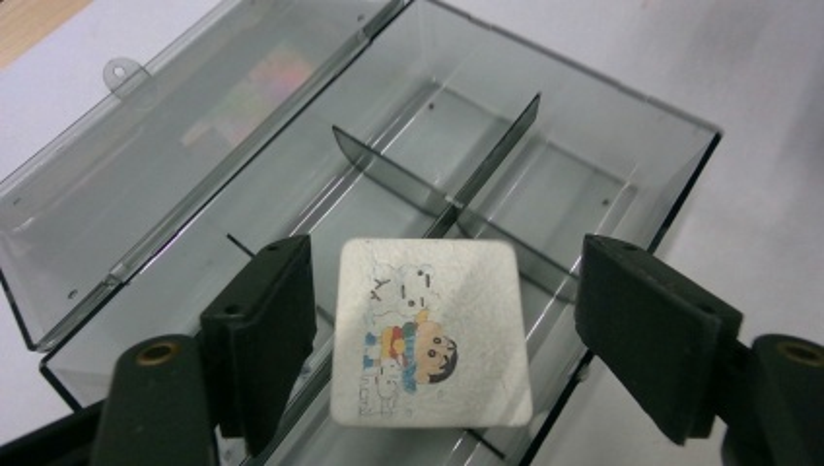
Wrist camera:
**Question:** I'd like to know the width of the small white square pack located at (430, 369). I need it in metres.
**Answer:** 0.055 m

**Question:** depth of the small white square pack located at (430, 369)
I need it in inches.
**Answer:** 4.7 in

